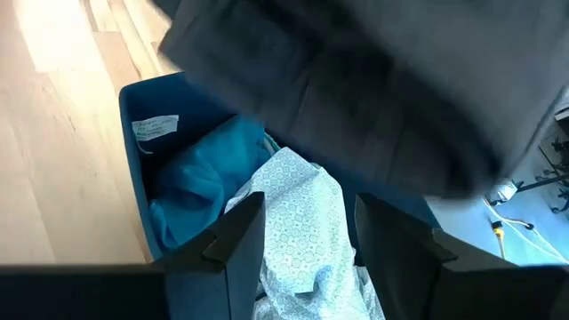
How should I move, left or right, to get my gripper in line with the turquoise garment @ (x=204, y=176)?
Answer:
For the turquoise garment @ (x=204, y=176), it's left.
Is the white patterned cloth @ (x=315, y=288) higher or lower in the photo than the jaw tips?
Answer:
In the photo, the white patterned cloth @ (x=315, y=288) appears lower than the jaw tips.
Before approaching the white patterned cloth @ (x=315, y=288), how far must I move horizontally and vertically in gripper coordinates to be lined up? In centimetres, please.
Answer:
Go 1.5 centimetres right and 12.6 centimetres down.
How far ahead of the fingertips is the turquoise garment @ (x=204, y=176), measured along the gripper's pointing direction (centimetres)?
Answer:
18.4 centimetres more.
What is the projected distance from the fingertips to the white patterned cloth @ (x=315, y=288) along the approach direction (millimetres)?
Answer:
Approx. 88 millimetres.
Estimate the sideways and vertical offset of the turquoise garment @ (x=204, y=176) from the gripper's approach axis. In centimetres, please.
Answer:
Move 9.5 centimetres left and 6.7 centimetres down.
